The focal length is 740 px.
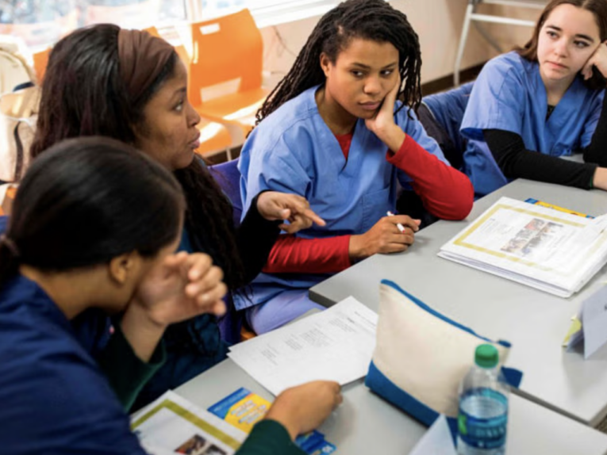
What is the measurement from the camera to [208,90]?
3.73m

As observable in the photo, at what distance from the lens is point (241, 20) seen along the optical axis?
3579 millimetres

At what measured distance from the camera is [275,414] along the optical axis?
1.07m

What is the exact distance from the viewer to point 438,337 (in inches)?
42.3

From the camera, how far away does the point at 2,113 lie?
2565mm

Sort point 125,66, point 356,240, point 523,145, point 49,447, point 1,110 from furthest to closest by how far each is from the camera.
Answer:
point 1,110 > point 523,145 > point 356,240 > point 125,66 > point 49,447

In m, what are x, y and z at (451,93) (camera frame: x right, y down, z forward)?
(0.48, -0.43, 2.39)

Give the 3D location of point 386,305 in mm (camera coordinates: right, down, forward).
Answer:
(128, 122, 1154)

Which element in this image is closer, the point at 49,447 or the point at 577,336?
the point at 49,447

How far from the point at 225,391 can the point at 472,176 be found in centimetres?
136

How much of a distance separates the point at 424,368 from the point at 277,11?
11.3 feet

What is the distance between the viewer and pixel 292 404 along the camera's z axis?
3.58 feet

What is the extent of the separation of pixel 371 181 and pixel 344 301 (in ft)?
1.53

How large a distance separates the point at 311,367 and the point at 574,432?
16.9 inches

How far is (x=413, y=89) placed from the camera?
6.32ft

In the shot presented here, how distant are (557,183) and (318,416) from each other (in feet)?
3.91

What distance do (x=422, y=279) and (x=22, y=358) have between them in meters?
0.91

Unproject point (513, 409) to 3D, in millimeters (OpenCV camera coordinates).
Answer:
(329, 285, 1160)

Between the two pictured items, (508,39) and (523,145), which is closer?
(523,145)

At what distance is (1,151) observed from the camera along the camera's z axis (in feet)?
8.36

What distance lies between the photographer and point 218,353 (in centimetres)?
142

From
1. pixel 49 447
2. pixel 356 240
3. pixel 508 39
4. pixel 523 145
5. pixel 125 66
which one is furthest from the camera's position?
pixel 508 39

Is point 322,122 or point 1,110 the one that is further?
point 1,110
